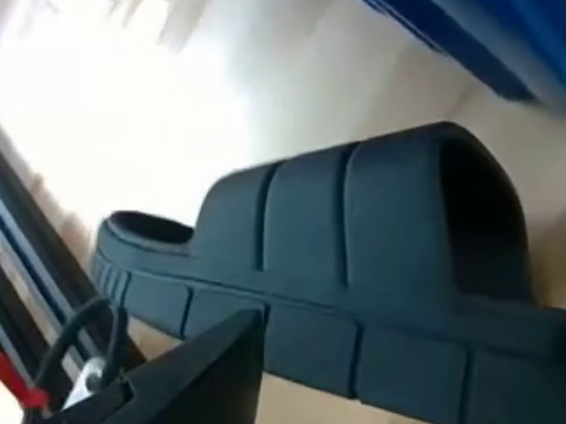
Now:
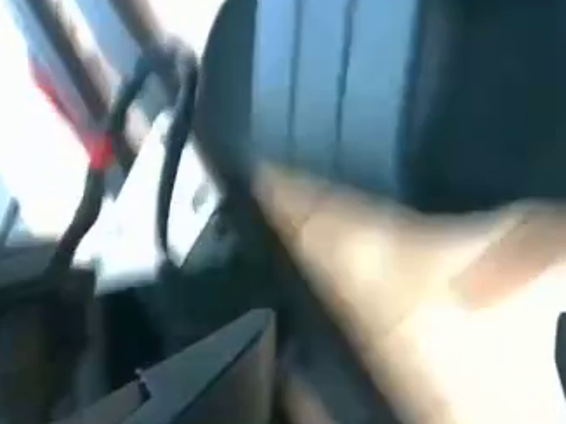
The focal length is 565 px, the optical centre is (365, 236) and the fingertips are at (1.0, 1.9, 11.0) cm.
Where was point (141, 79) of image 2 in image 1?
[74, 331]
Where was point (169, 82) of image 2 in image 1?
[97, 335]
